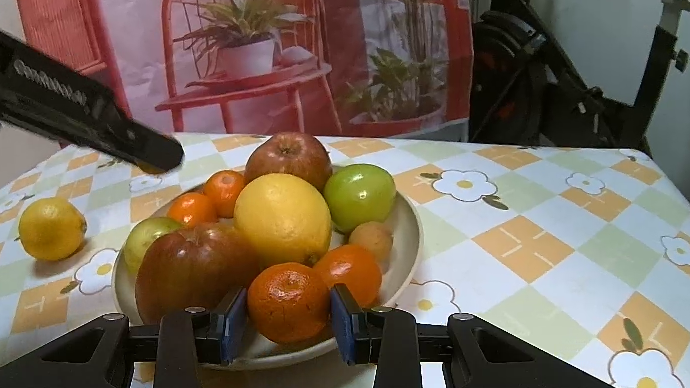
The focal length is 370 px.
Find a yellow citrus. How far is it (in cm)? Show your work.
Position in the image: (284, 218)
Endpoints: (234, 223), (331, 217)
Apparent size = sqrt((331 - 234)^2 + (223 - 217)^2) = 97 px
Real size: about 5.5 cm
Depth = focal length * real size / apparent size = 370 * 5.5 / 97 = 21.0 cm
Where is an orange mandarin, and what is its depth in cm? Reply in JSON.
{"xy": [288, 302], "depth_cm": 12.8}
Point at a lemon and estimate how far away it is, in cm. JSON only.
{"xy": [51, 229], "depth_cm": 25.8}
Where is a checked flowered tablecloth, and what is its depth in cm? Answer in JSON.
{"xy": [530, 246], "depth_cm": 20.9}
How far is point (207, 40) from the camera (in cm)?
81.1
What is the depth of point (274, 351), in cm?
17.2
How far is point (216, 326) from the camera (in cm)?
9.9
